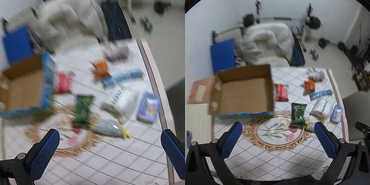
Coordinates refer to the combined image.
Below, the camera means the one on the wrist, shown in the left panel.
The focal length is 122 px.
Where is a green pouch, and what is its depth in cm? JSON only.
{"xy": [82, 110], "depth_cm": 41.5}
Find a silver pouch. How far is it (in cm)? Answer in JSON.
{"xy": [108, 128], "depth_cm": 39.2}
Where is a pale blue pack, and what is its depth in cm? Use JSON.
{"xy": [148, 108], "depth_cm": 41.2}
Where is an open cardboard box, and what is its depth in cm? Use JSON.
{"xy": [22, 89], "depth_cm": 49.6}
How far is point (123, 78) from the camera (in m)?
0.482
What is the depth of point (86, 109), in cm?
41.7
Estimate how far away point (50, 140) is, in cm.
9.5
